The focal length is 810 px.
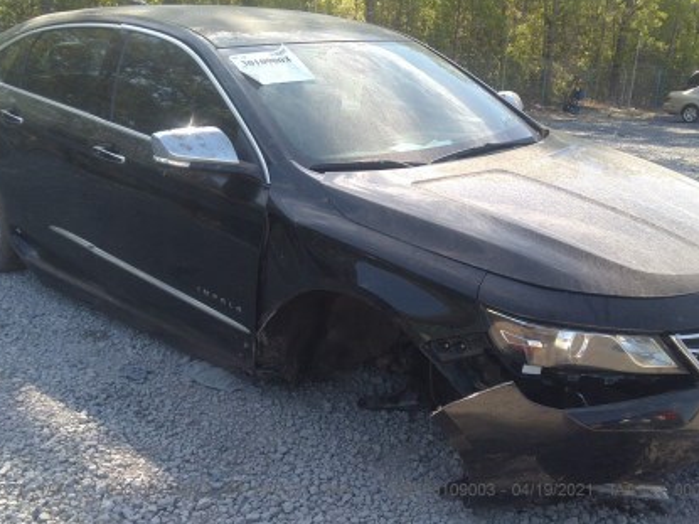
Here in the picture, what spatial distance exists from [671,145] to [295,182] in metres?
15.9

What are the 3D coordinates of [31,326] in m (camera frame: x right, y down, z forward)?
(-1.70, 0.34, 4.41)

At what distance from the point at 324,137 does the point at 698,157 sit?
1314cm

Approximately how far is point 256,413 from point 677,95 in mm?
27736

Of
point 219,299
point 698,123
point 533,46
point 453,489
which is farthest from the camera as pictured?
point 533,46

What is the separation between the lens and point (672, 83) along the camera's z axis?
124 ft

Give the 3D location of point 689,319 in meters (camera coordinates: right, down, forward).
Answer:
(1.04, 0.17, 2.44)

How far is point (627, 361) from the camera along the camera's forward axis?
2388 millimetres

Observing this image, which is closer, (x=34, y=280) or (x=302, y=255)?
(x=302, y=255)

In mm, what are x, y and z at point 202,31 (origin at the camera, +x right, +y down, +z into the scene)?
(-672, -1059, 3802)

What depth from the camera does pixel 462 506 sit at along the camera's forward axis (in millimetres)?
2880

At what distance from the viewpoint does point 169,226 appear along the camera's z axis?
3.55 metres

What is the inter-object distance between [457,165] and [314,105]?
26.2 inches

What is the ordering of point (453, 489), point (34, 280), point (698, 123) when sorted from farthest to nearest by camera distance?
point (698, 123) → point (34, 280) → point (453, 489)

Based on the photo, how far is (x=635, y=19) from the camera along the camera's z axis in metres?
33.0

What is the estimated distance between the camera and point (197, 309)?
3.49m

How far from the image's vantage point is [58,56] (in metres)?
4.50

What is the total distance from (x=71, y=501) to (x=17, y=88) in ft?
8.86

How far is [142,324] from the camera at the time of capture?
3.85 metres

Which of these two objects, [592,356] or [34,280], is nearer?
[592,356]

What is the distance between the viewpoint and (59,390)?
12.1ft

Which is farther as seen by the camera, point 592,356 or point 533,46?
point 533,46

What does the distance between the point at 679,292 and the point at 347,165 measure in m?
1.34
